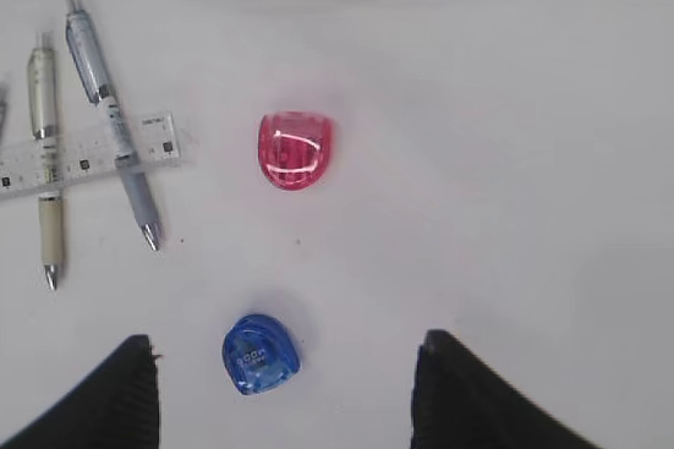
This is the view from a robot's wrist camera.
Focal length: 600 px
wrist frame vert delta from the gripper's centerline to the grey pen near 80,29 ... up: 33 millimeters
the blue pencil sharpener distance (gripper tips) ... 211 millimeters
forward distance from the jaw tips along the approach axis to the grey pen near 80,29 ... 251 millimeters
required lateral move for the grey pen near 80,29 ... left
